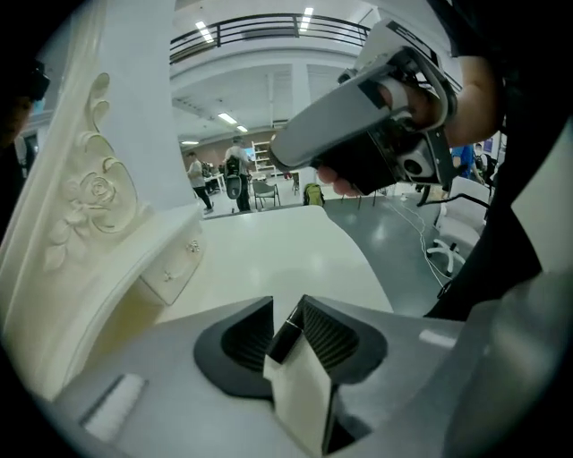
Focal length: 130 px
Question: Distance from camera to the slim black cosmetic tube: does it exceed 0.071 m?
Answer: Yes.

